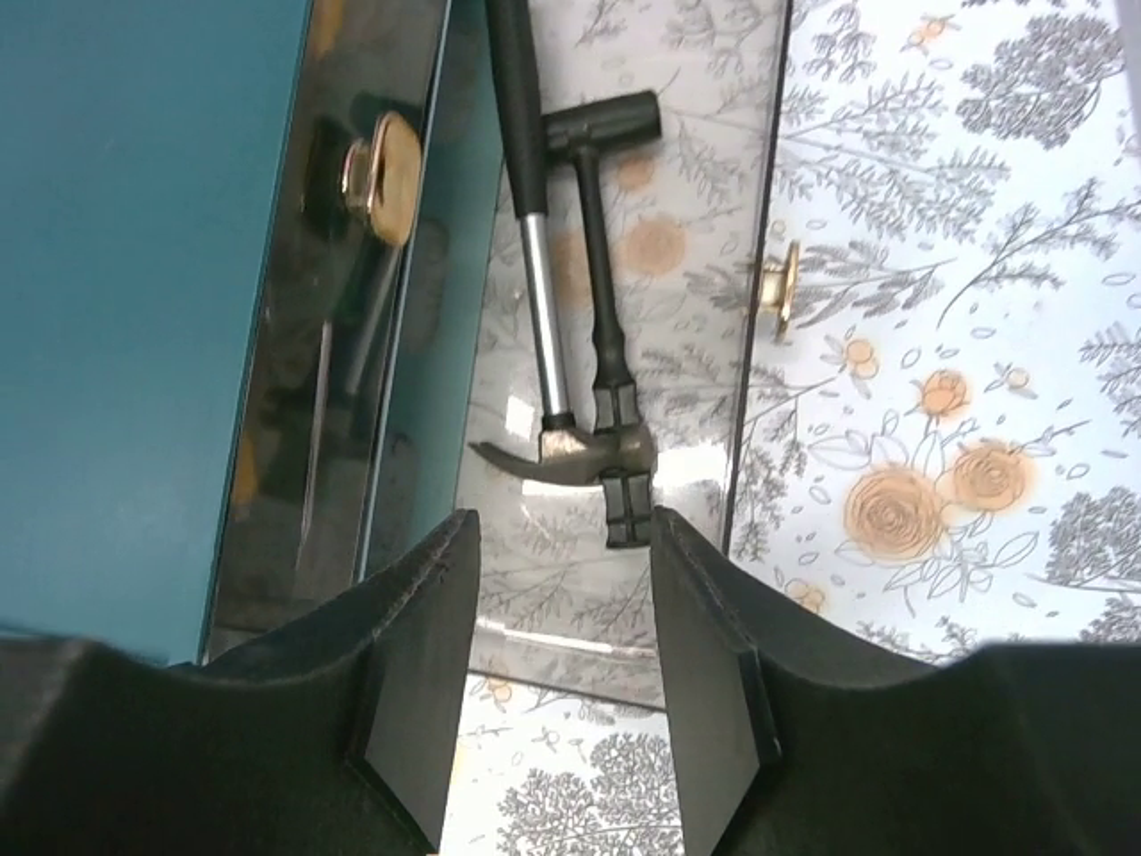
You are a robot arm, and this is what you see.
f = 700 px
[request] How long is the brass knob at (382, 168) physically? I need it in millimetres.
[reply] About 37 mm.
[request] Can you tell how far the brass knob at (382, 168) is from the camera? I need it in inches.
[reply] I'd estimate 8.5 in.
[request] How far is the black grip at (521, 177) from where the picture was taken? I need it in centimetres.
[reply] 30.4 cm or so.
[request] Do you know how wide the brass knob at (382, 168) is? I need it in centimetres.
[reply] I'd say 2.5 cm.
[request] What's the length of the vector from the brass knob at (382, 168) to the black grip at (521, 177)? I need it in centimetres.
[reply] Best guess: 9.9 cm.
